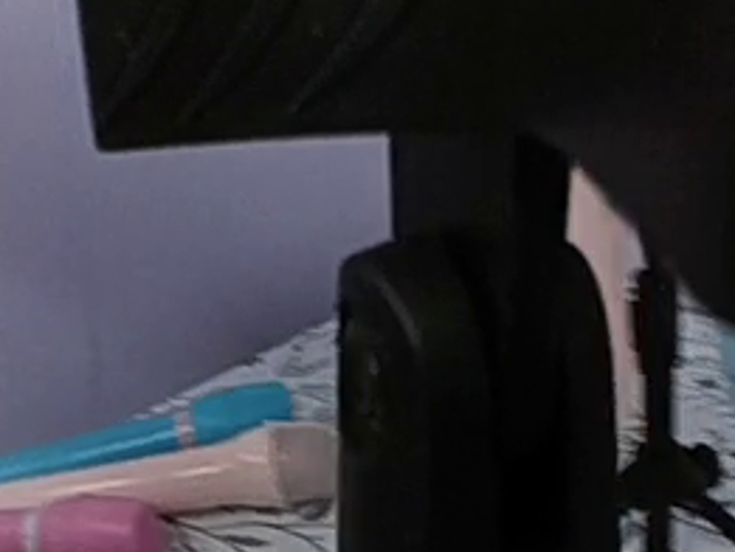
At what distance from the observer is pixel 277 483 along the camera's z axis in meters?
0.503

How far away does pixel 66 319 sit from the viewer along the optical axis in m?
0.692

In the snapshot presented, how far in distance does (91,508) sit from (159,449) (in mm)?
80

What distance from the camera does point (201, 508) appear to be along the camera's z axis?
0.522m

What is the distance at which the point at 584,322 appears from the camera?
0.065m

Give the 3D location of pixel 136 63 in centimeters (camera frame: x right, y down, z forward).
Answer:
(-1.6, -1.5, 6.5)

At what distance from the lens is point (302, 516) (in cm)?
51.7

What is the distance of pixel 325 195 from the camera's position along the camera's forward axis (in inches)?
32.49

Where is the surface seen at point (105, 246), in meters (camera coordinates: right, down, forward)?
(-0.195, -0.024, 0.701)

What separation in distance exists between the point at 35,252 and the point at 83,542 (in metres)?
0.268

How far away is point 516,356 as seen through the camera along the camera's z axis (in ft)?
0.209

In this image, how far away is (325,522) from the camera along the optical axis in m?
0.507

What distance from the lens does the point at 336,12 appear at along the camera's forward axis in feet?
0.181

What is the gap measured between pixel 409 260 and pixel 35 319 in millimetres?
657

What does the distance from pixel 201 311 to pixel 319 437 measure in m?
0.278

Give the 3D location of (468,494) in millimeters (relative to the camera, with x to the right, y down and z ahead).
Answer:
(7, 15, 63)

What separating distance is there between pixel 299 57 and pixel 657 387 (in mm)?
338

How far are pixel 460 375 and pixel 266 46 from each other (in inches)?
0.97
